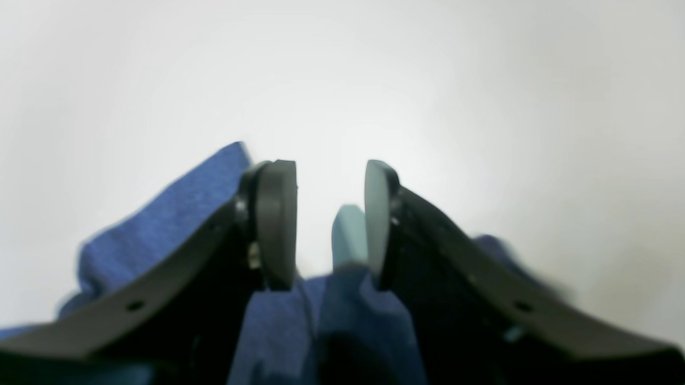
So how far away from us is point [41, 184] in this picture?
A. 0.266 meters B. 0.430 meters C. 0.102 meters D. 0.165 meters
A

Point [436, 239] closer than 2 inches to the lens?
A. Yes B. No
B

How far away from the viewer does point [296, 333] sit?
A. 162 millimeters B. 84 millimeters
A

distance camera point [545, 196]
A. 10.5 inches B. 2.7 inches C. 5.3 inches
C

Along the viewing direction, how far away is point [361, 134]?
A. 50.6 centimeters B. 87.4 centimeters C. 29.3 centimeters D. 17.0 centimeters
D

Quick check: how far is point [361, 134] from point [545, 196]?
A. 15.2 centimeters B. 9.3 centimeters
B

